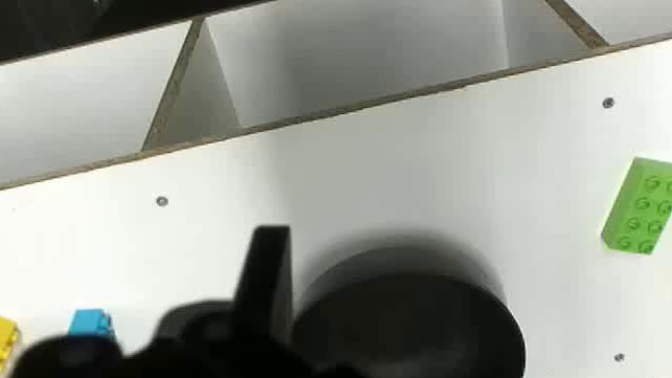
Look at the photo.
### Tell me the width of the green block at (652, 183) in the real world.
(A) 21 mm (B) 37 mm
(B) 37 mm

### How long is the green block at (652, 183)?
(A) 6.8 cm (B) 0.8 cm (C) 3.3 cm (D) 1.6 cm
(A) 6.8 cm

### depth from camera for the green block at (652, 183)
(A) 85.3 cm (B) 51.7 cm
(B) 51.7 cm

